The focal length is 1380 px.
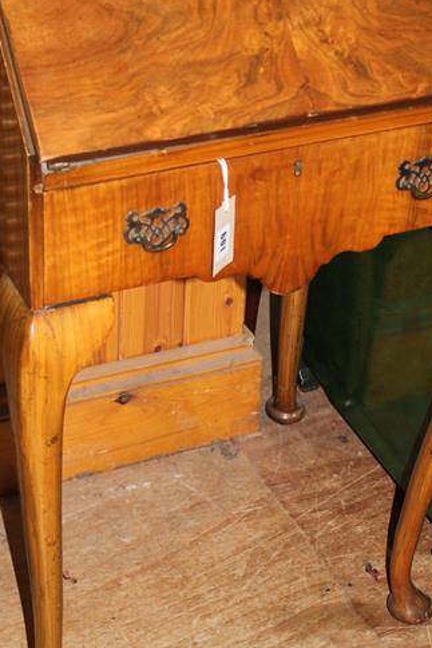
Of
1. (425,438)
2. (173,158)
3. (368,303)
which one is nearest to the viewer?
(173,158)

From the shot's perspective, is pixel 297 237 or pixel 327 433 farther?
pixel 327 433

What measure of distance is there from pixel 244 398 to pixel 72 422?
0.34m

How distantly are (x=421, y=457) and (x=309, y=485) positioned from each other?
0.44m

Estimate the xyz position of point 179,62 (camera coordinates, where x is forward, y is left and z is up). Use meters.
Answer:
(1.60, 0.04, 0.30)

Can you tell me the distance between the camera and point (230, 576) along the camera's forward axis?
91.1 inches

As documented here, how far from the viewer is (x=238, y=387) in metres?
2.58

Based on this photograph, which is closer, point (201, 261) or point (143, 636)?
point (201, 261)

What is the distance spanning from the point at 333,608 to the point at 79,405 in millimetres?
562

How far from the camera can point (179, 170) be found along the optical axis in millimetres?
1609

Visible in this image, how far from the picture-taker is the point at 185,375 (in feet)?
8.24

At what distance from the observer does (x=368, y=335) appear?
8.23 feet

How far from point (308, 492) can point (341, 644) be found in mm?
367

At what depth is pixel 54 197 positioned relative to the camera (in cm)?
155

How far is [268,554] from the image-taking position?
2362 millimetres

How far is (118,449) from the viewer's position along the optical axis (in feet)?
8.29

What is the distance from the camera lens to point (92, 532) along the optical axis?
2.39m

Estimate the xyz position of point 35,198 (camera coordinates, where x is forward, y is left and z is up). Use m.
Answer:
(1.54, 0.20, 0.14)

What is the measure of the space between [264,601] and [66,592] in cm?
32

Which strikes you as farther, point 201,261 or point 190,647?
point 190,647

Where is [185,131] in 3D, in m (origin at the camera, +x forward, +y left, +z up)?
(1.58, 0.04, 0.22)

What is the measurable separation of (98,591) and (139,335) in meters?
0.46

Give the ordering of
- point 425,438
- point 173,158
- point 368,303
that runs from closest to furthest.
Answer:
point 173,158
point 425,438
point 368,303
